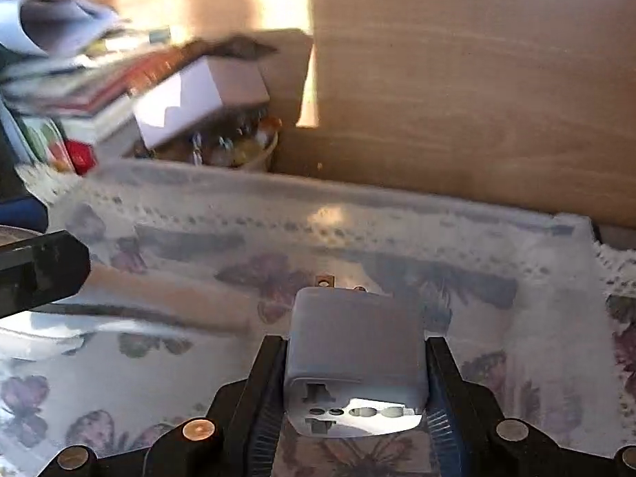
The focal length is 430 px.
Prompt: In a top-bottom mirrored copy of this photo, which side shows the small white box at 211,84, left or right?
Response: left

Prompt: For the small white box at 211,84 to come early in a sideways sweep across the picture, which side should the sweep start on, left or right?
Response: left

